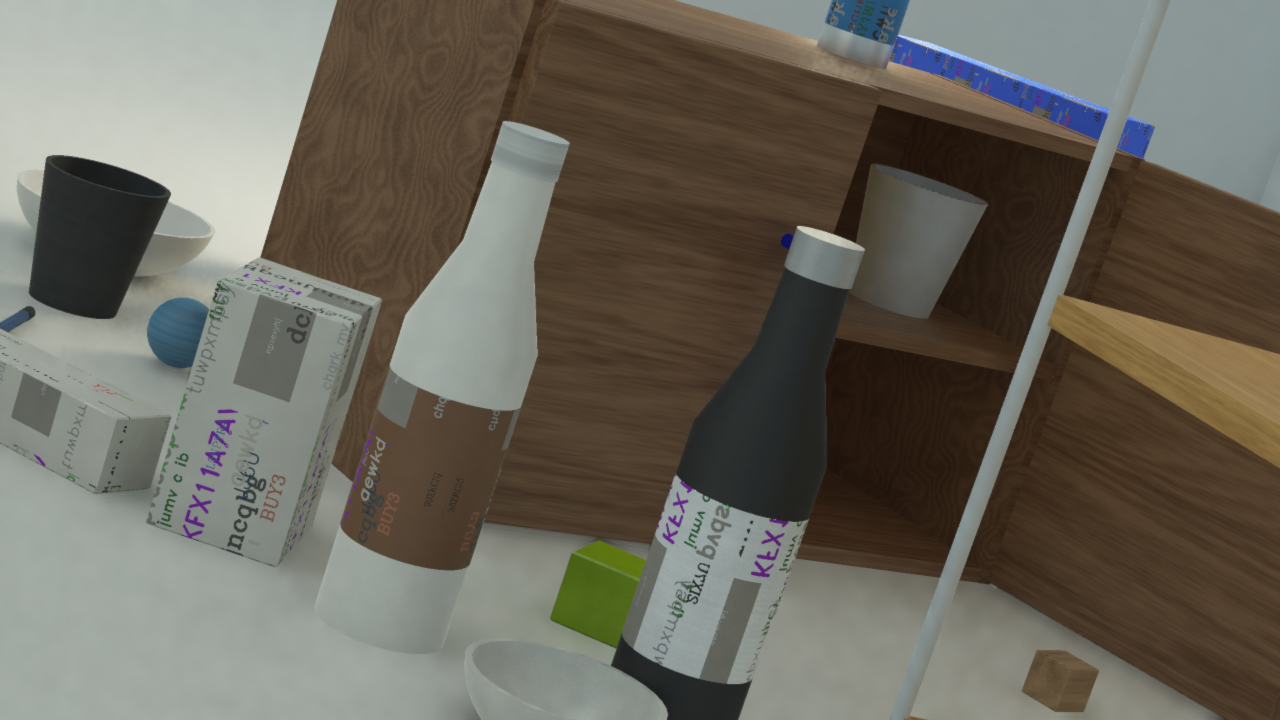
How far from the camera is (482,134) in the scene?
131.1 cm

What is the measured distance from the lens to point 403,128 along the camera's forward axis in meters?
1.376

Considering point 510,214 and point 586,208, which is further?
point 586,208

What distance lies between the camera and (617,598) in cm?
123.3

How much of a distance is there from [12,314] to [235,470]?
0.343m

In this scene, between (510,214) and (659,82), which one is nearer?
(510,214)

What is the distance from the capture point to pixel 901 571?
155.3 centimetres

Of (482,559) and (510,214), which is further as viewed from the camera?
(482,559)

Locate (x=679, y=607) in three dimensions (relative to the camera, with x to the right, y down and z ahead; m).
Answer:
(0.017, 0.104, 1.096)

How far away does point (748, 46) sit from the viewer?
55.06 inches

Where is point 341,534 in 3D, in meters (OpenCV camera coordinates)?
(-0.130, 0.076, 1.140)

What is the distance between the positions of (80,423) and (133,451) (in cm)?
2.8

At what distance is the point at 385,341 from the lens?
1.358 m

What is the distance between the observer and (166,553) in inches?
45.71

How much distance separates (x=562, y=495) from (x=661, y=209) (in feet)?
0.530

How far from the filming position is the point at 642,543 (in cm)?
143.1

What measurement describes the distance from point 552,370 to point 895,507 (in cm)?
38.2
